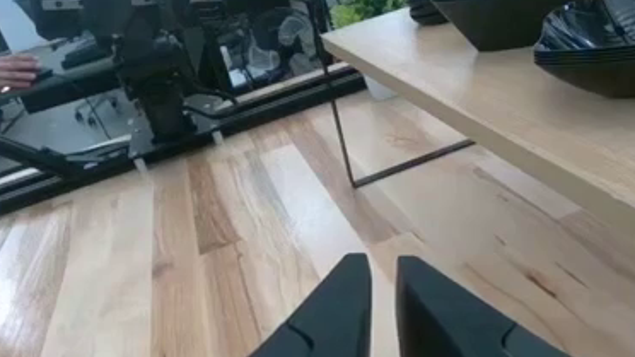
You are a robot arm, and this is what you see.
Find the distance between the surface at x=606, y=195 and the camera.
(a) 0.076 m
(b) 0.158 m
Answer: b
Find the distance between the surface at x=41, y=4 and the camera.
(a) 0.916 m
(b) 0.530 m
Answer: b
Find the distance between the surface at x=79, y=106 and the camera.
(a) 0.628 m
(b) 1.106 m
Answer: b
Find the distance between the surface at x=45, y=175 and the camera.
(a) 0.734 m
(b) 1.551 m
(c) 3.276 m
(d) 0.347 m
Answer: a
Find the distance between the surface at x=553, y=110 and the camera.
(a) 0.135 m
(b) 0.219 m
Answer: b
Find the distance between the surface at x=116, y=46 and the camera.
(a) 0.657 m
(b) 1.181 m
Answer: a
